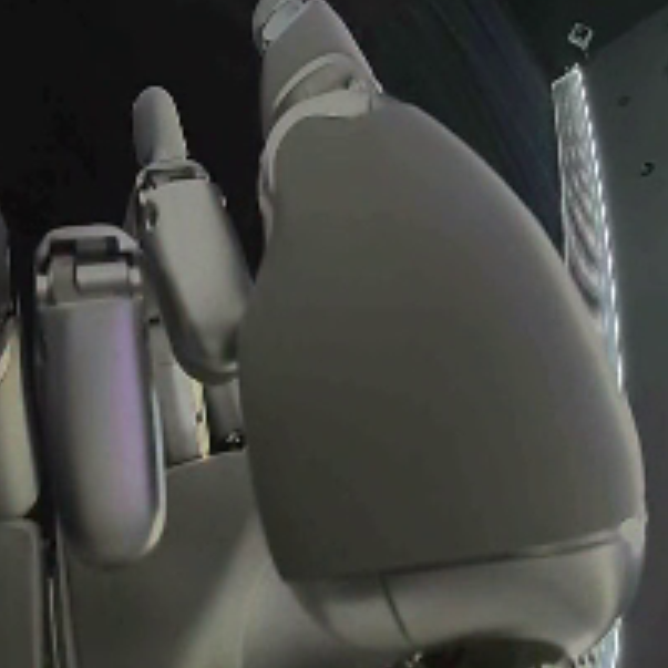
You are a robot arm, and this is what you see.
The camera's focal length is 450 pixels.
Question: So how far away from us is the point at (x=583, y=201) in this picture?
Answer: 190 centimeters

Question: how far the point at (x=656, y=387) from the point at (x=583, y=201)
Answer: 87 centimeters

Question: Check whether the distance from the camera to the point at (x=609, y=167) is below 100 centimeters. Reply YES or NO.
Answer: NO

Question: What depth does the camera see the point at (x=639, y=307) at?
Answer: 148 centimeters

